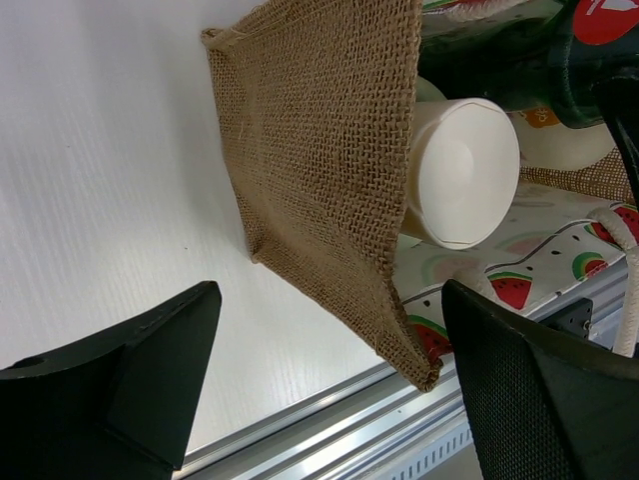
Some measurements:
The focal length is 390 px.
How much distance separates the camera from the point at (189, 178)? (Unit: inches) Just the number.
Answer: 8.9
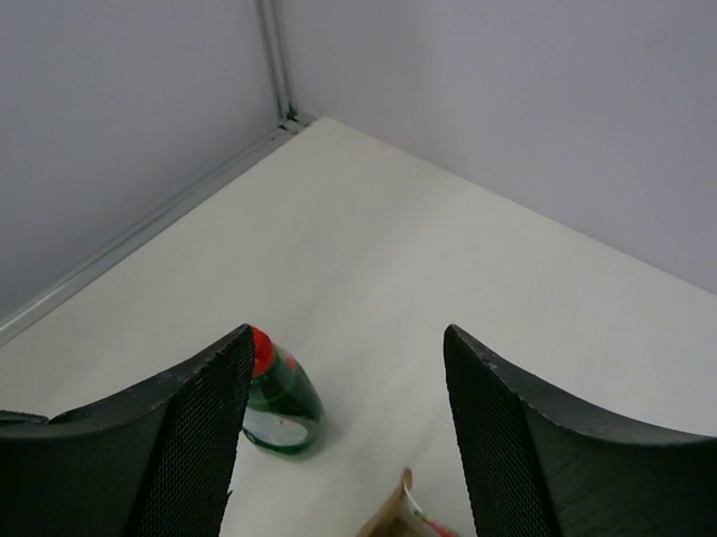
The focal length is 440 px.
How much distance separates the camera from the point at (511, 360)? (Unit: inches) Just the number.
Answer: 19.4
